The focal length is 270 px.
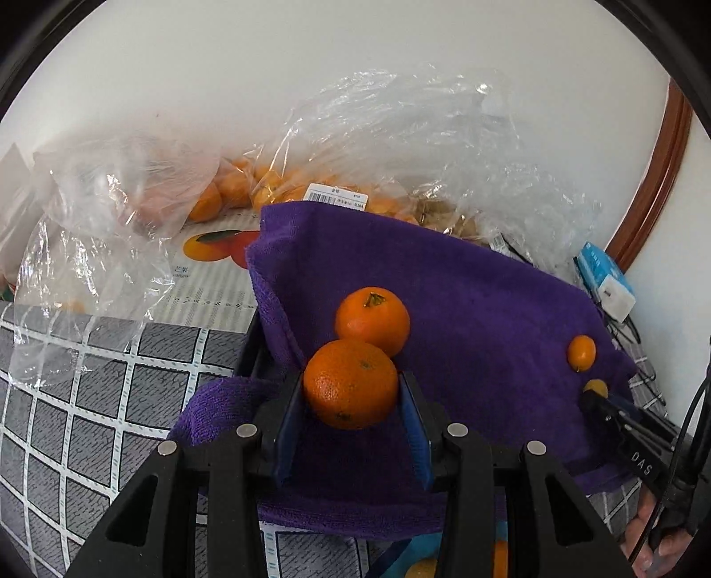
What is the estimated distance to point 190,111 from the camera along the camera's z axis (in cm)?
22.3

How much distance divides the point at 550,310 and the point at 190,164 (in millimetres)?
382

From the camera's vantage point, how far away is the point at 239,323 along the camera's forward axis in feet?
0.526

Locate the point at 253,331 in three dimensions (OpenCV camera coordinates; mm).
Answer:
(-45, 11, 121)

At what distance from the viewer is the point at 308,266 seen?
0.184m

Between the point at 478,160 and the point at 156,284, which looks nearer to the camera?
the point at 156,284

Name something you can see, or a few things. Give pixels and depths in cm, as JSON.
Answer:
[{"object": "small orange fruit", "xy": [581, 352], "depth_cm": 18.1}, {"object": "purple towel", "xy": [480, 320], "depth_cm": 20.4}, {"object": "mandarin", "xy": [372, 320], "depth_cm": 13.9}]

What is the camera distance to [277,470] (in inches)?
2.56

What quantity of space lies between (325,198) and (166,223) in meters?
0.139

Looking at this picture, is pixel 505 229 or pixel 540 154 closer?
pixel 505 229

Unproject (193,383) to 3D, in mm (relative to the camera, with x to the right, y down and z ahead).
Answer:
(-82, 39, 122)

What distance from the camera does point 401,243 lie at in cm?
21.5

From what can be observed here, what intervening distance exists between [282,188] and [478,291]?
0.204m

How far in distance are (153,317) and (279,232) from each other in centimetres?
10.1

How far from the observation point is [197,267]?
0.607 feet

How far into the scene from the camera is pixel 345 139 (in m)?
0.239

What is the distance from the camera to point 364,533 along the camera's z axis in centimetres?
7.4

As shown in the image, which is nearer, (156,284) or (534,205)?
(156,284)
